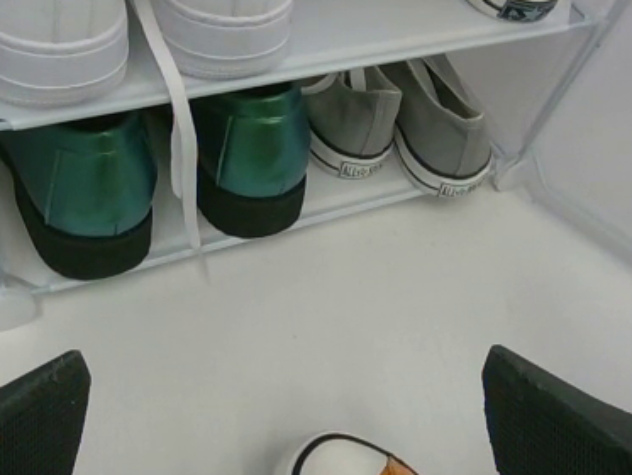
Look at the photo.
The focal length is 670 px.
shallower of pixel (x=182, y=136) and pixel (x=388, y=262)	pixel (x=182, y=136)
shallower of pixel (x=568, y=352) and pixel (x=468, y=201)	pixel (x=568, y=352)
shallower of pixel (x=24, y=82) and pixel (x=436, y=223)	pixel (x=24, y=82)
